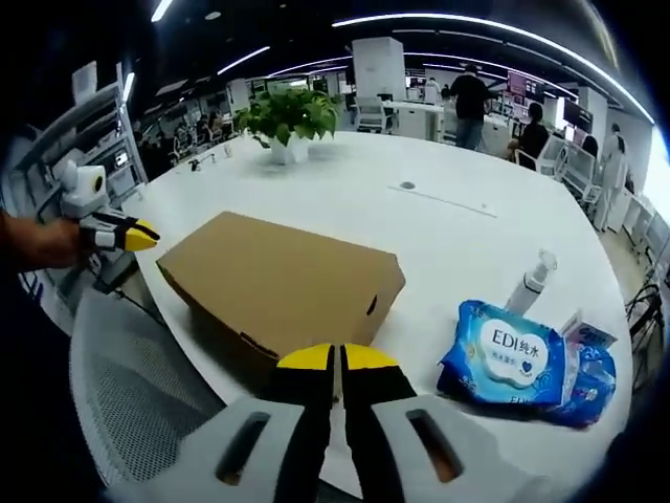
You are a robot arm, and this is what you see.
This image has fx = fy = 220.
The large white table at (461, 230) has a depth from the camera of 39.6 cm.
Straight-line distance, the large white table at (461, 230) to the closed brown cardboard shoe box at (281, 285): 36.7 cm.
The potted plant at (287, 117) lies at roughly 62.5 cm from the camera.
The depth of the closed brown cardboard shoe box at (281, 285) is 21.0 cm.
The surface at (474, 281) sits 29.8 cm from the camera.
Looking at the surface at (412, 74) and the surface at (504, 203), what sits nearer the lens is the surface at (504, 203).
